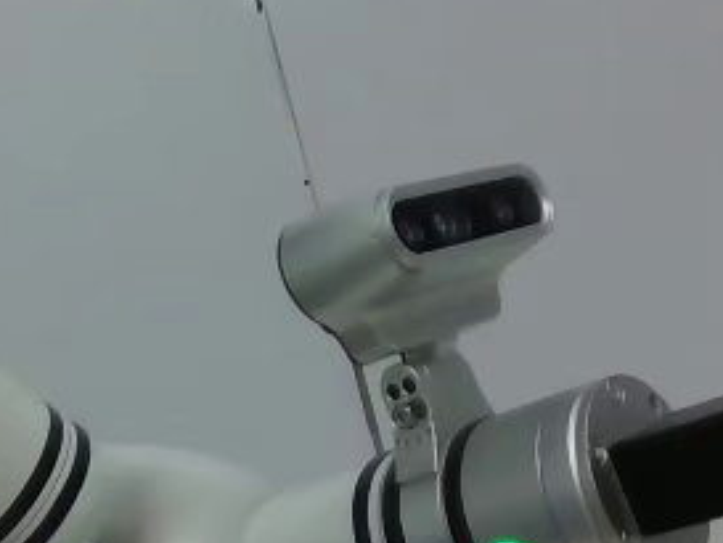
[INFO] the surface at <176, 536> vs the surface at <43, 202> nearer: the surface at <176, 536>
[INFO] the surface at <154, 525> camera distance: 563 millimeters
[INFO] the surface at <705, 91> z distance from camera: 841 millimeters
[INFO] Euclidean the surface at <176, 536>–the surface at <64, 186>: 300 millimeters
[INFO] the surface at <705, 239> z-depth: 841 millimeters
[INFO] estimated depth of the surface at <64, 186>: 815 millimeters
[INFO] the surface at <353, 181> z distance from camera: 826 millimeters
